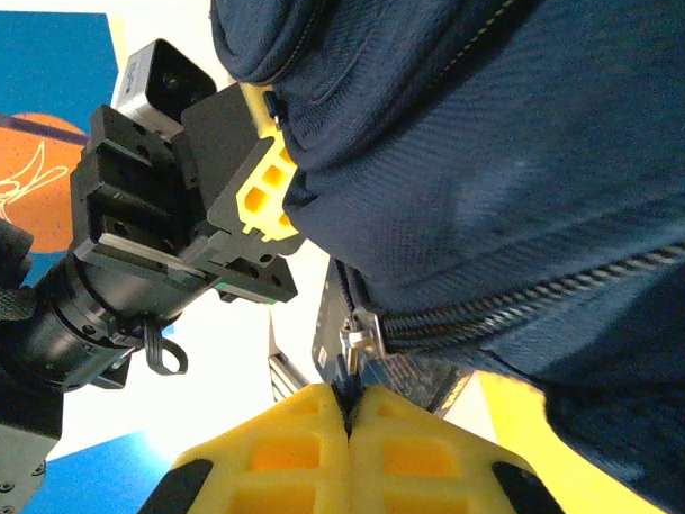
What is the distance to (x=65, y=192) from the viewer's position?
0.529 m

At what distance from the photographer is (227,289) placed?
19.3cm

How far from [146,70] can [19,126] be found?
392 millimetres

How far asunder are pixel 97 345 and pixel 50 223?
409 millimetres

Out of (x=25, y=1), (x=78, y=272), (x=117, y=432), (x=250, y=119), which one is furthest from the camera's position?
(x=117, y=432)

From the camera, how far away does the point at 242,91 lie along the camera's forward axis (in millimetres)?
167

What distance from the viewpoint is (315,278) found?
1.445 feet

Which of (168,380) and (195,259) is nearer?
(195,259)

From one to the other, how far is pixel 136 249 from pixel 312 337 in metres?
0.343

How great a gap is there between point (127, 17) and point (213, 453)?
609 millimetres

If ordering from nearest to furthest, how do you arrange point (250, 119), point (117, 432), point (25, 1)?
point (250, 119)
point (25, 1)
point (117, 432)

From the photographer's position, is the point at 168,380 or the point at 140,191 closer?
the point at 140,191

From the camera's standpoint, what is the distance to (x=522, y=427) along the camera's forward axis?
0.662 feet

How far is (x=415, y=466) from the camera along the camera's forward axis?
0.071 meters

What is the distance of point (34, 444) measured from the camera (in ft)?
0.667

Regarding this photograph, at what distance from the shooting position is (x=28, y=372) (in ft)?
0.686

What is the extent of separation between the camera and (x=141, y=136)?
18.5 centimetres

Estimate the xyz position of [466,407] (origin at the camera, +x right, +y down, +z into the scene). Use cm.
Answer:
(7.4, 9.0, 26.4)

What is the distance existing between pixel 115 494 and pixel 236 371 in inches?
9.02

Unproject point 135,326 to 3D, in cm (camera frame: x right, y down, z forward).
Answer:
(-9.2, 3.1, 19.7)

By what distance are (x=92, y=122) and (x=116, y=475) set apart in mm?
604

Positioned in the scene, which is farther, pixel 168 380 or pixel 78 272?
pixel 168 380

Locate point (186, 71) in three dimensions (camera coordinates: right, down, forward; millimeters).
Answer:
(-83, -99, 233)
